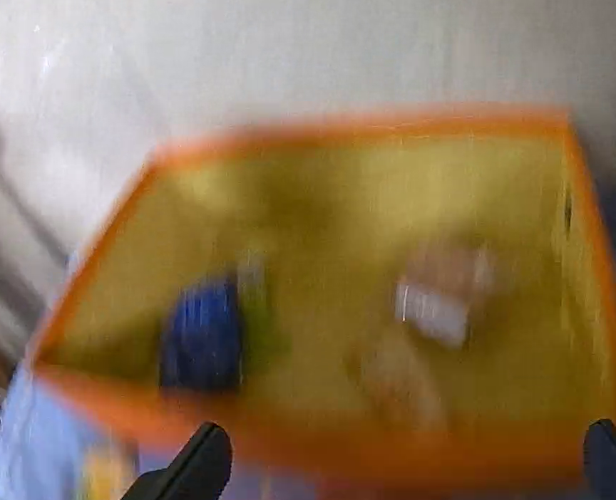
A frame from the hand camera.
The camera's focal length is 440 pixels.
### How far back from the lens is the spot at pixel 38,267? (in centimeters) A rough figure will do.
61 cm

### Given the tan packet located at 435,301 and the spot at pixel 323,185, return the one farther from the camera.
the spot at pixel 323,185

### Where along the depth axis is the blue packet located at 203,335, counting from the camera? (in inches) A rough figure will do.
13 in

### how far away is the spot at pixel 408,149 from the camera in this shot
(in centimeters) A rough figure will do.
31 cm

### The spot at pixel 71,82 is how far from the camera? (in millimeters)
346 mm

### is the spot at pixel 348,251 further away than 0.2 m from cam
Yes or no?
yes

